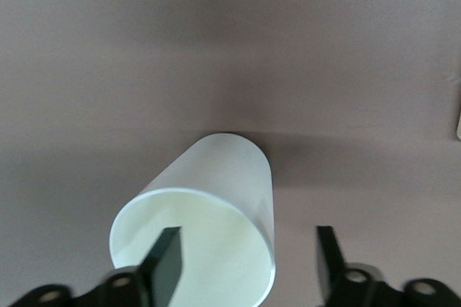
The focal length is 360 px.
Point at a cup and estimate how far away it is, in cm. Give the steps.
Pixel: (212, 193)
Endpoints: (158, 176), (266, 295)
Span in the image = √((266 - 158)² + (295 - 176)²) = 161 px
Real span ≈ 7.2 cm
Depth = focal length · real span / span in the image = 360 · 7.2 / 161 = 16.1 cm
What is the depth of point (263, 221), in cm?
15.9
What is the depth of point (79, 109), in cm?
22.5
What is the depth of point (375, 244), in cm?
24.1
